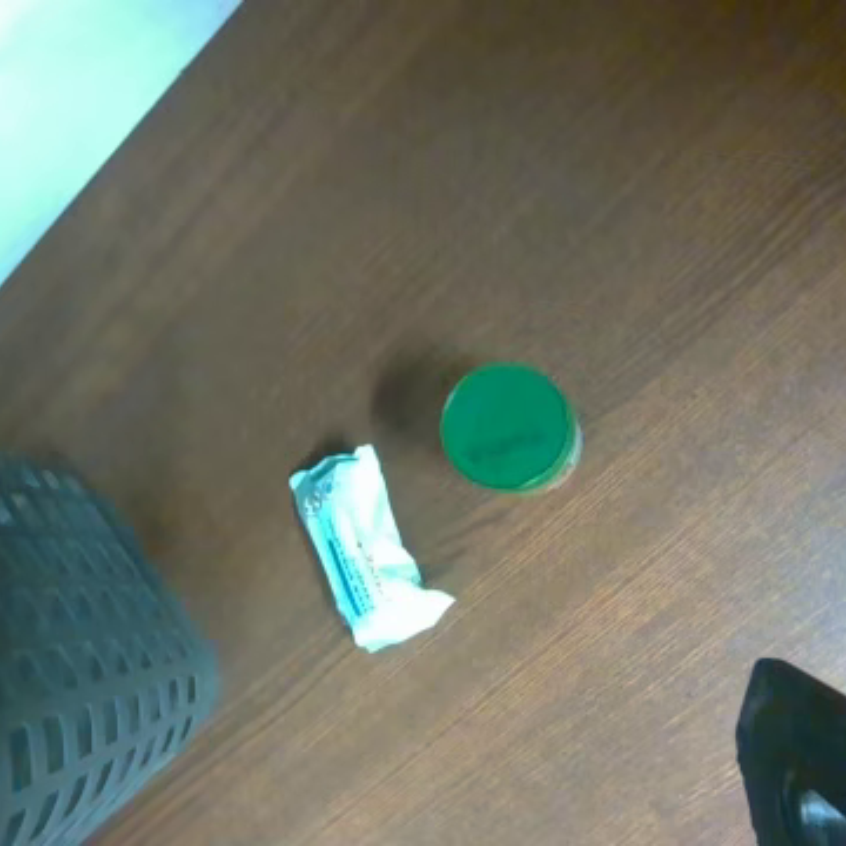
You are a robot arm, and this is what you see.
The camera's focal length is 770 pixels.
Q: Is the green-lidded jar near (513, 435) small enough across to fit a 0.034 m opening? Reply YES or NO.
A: NO
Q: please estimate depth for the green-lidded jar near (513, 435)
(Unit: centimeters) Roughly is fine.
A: The green-lidded jar near (513, 435) sits about 39 cm away.
